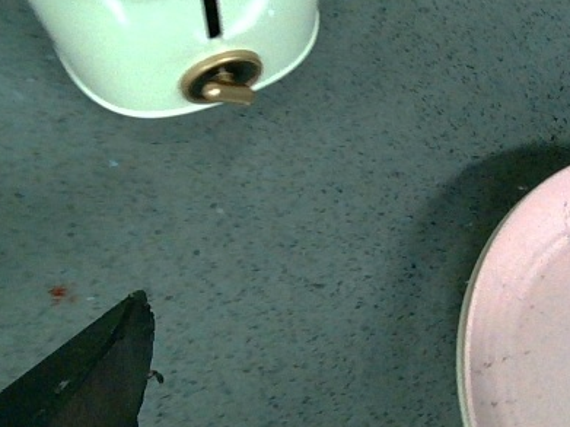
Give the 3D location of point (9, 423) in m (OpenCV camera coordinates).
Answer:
(-0.032, 0.025, 0.072)

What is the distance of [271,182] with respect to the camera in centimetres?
31.4

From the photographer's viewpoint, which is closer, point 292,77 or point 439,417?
point 439,417

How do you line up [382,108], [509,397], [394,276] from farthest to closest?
[382,108] → [394,276] → [509,397]

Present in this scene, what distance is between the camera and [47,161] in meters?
0.312

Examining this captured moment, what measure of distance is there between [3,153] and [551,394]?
0.303 meters

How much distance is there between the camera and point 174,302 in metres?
0.293

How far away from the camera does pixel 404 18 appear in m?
0.351

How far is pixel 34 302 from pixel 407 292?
0.183m

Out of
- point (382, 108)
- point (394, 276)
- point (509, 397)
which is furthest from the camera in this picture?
point (382, 108)

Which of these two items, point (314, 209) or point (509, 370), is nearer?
point (509, 370)

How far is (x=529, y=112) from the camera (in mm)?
335

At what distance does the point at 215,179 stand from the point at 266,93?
5.9 centimetres

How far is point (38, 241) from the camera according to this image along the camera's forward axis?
0.299m

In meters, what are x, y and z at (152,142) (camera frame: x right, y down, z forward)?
(-0.070, -0.038, 0.318)

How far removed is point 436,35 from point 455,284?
0.155m

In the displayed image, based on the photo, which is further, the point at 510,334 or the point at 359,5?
the point at 359,5

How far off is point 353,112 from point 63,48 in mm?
152

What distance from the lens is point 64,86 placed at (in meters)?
0.325

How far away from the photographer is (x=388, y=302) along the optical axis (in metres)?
0.297

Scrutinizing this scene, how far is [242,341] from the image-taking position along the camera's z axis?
0.289 metres

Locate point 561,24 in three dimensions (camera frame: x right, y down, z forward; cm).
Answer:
(17.9, -12.3, 35.6)

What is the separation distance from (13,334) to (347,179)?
0.180 meters
